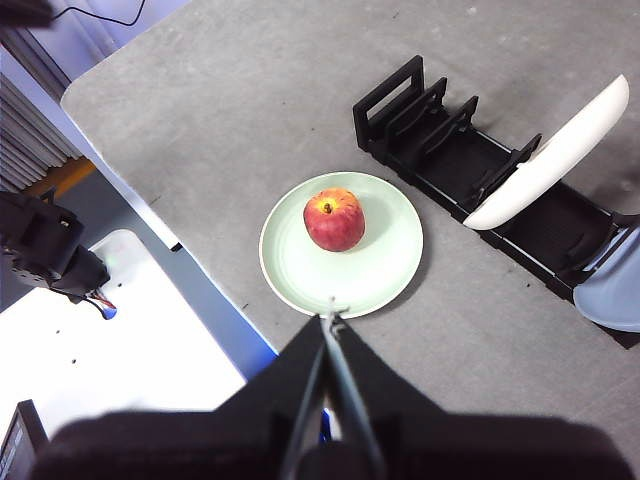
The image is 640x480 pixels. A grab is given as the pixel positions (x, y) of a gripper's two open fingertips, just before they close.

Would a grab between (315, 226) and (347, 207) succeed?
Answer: No

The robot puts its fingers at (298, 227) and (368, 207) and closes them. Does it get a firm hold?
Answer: Yes

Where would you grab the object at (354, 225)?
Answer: [[298, 231], [370, 211]]

